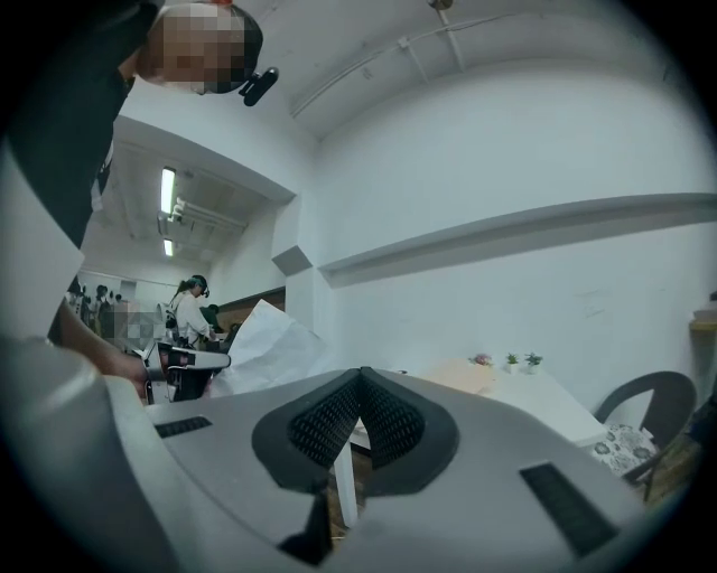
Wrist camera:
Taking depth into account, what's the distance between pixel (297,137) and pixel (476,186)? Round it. 70 in
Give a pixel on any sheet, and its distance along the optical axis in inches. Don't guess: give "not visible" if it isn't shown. (269,345), 11 in
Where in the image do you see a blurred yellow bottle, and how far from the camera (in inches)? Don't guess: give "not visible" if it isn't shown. not visible
